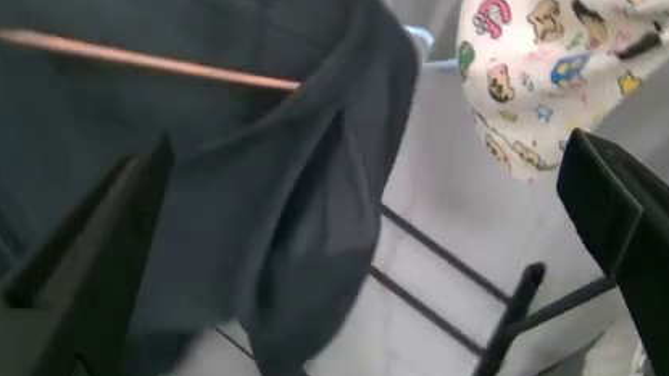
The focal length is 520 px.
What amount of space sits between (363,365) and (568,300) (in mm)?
417

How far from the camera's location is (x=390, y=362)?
1093mm

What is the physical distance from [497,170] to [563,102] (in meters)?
0.869

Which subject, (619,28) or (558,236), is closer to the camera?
(619,28)

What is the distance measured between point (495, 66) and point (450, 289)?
71.0cm

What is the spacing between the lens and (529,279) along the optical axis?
47.59 inches

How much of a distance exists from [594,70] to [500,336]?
79.8 centimetres

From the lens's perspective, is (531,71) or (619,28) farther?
(531,71)

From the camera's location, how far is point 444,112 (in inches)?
56.37

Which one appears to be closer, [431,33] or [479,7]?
[479,7]

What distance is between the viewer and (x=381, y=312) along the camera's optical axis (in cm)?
113.8

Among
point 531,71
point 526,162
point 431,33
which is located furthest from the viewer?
point 431,33

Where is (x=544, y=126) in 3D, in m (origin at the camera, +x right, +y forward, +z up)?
(0.231, 0.574, 0.068)

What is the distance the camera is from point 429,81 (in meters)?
1.467

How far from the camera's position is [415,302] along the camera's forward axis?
1157 mm

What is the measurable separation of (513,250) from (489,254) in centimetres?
6.6

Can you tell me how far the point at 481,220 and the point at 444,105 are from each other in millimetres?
345

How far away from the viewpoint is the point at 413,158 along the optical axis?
134.1cm

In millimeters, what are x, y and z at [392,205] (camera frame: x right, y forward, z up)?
(139, 1266, -40)

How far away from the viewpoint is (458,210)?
129.7 centimetres

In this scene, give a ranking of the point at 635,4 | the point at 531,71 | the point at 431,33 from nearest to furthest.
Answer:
the point at 635,4 → the point at 531,71 → the point at 431,33

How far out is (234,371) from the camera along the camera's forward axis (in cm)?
101.9

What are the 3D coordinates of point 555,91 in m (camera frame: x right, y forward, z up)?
(0.220, 0.515, 0.097)
